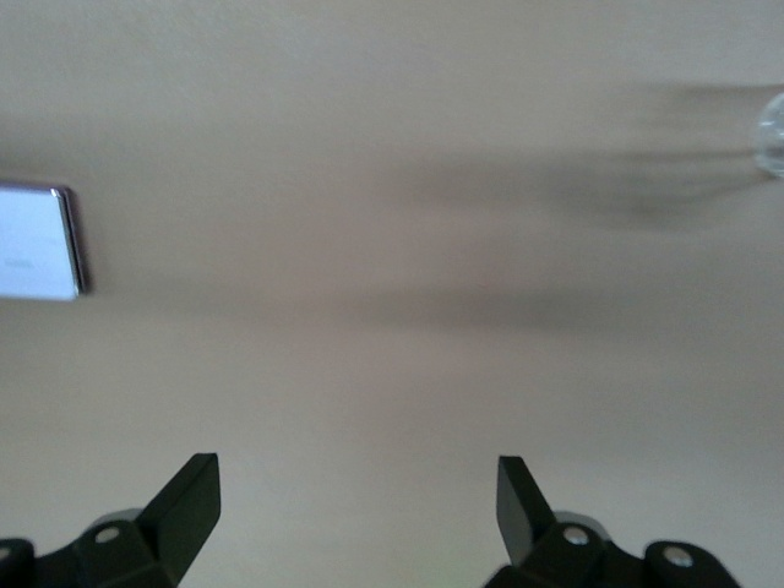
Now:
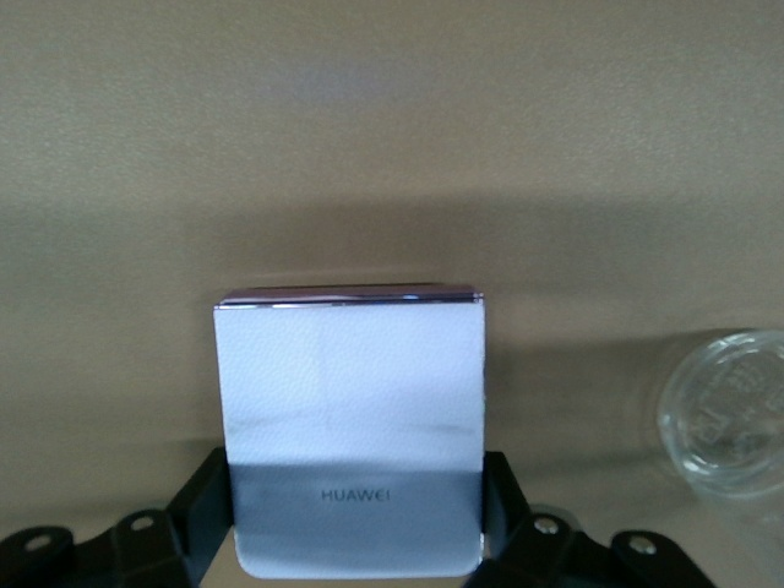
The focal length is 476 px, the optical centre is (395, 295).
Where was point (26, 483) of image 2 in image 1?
[455, 135]
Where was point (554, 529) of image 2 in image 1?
on the gripper
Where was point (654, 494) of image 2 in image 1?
[741, 174]
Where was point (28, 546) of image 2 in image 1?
on the gripper
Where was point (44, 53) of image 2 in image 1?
out of view
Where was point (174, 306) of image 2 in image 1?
[540, 49]
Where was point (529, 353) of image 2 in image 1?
[696, 88]
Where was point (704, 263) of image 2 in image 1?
out of view
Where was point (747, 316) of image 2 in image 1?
out of view
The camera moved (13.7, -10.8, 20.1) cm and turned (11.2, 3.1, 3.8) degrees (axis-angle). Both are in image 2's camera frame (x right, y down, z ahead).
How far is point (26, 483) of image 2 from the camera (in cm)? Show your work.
In image 1: (455, 135)
Lens distortion: small
Without the rotation = (455, 135) rotated by (-11.2, -3.1, -3.8) degrees = (420, 231)
Parallax in x = 420 - 26 = 394 px
Pixels from centre = 420 - 395 = 25 px
Depth = (focal length · move right - pixels from centre · move ahead) / parallax = (476 · 13.7 - 25 · 20.1) / 394 = (6521.2 - 502.5) / 394 = 6018.7 / 394 = 15.3 cm
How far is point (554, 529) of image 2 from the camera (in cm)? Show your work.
In image 1: it moves with the camera, so can't triangulate
Depth by eye ≈ 10.5 cm
